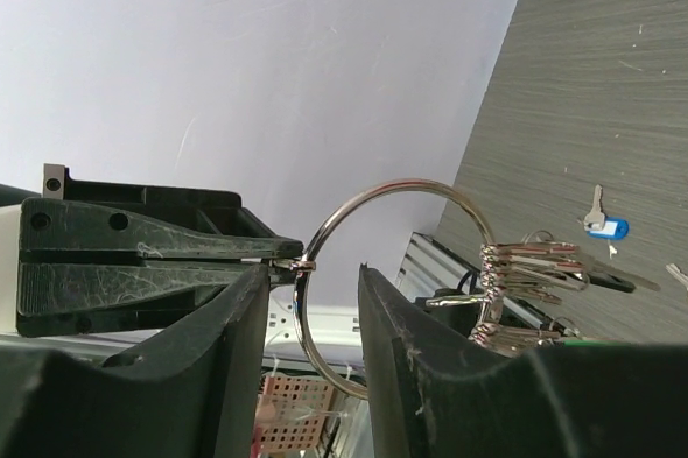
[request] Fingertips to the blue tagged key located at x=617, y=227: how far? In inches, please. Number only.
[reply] 17.6
